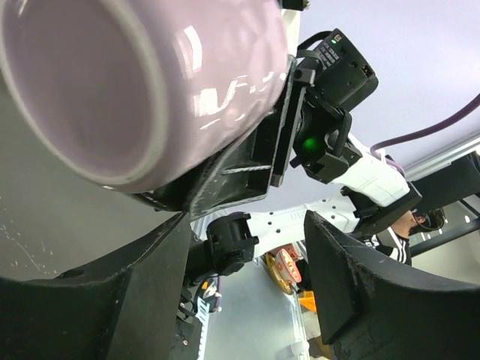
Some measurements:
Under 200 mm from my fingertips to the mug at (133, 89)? Yes.
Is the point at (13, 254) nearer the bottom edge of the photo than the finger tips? Yes.
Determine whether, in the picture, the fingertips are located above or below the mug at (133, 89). Below.
